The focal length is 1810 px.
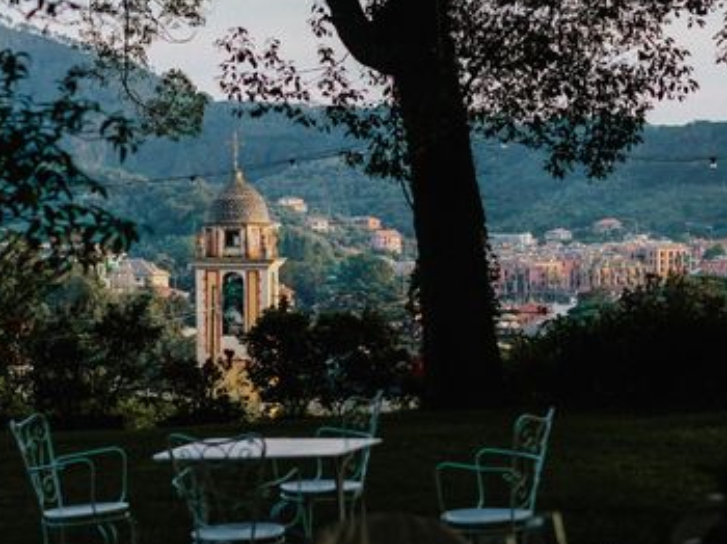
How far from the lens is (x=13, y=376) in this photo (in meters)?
13.1

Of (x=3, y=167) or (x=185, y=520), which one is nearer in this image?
(x=3, y=167)

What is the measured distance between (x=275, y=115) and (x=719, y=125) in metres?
6.88

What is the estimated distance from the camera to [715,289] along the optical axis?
13.1 meters

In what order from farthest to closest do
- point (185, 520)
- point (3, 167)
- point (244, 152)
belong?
1. point (244, 152)
2. point (185, 520)
3. point (3, 167)

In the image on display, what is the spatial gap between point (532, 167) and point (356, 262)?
3.06 m

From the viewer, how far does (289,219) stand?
74.7 feet

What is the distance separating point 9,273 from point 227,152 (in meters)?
6.63

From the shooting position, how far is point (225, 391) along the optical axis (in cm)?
1304

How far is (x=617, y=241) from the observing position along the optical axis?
19369 mm

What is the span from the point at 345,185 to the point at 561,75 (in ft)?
33.1

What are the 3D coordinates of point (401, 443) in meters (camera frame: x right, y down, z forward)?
(0.24, 1.07, 11.30)

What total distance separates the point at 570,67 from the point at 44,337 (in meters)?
4.16

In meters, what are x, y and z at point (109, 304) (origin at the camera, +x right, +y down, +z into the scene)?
(-1.84, 0.23, 13.21)

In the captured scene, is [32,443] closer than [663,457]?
Yes

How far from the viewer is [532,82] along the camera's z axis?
1216 centimetres

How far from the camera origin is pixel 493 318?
1266 cm

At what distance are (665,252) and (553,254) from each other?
1.80 metres

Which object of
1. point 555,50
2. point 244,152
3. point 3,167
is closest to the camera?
point 3,167

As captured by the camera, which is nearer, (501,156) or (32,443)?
(32,443)

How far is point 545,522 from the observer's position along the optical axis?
10.7 feet

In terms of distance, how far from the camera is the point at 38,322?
13320mm

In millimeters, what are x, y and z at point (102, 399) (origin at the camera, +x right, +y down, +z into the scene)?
(-1845, 907, 12925)
